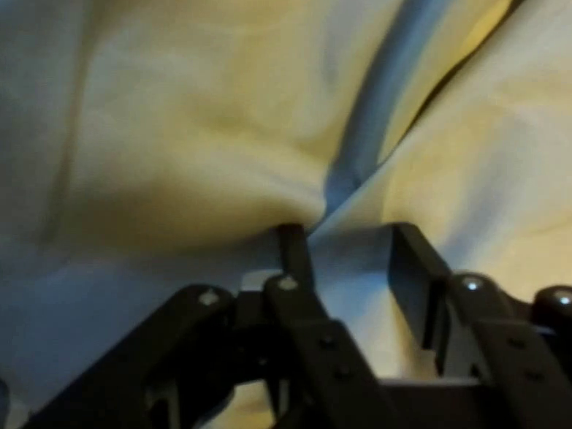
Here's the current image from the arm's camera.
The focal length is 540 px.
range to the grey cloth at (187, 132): 13.0 cm
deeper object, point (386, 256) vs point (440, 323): Point (386, 256)
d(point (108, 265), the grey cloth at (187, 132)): 3.9 cm
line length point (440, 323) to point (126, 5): 10.5 cm
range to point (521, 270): 18.1 cm
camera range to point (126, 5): 11.5 cm
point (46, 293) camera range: 12.4 cm
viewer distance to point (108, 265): 13.1 cm
